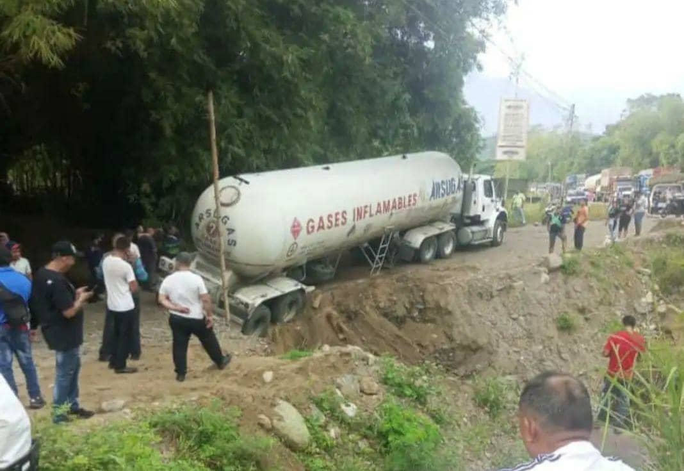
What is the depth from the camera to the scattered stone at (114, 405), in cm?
705.5
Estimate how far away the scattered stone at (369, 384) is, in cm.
889.1
